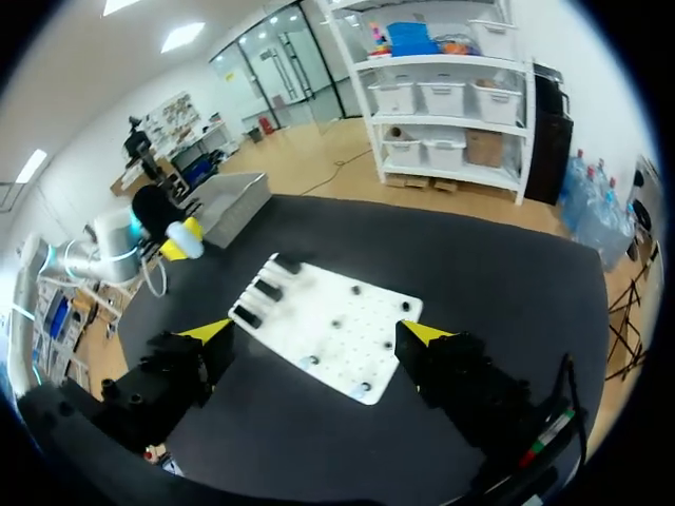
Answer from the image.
Point 208,123 sits deeper in the scene than point 314,183, by 1.6 m.
Seen from the camera, the board near 348,317 lies at a depth of 0.3 m.
From the viewpoint of this photo, point 512,210 is 1.1 m away.
